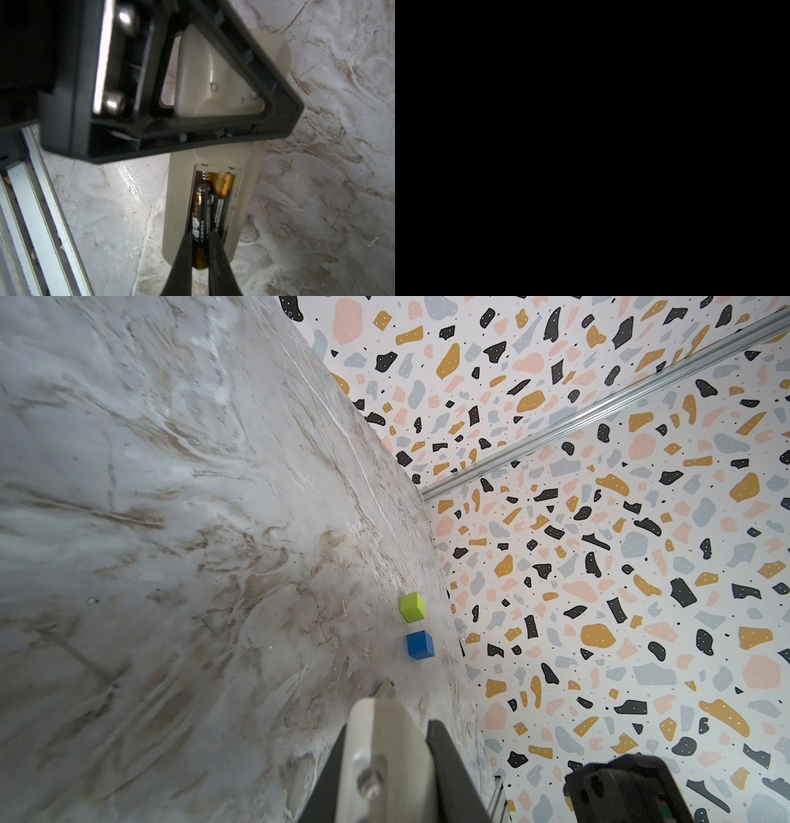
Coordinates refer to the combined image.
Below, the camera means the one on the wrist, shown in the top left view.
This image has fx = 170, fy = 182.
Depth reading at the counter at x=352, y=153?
20.3 cm
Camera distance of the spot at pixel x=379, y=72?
21.4 cm
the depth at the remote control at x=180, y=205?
9.0 cm
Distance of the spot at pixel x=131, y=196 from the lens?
19.9 cm
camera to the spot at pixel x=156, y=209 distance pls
19.7 cm
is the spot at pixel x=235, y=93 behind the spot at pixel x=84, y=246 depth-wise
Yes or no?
No
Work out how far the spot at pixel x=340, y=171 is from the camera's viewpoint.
20.0 cm
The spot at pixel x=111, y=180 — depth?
20.2 cm
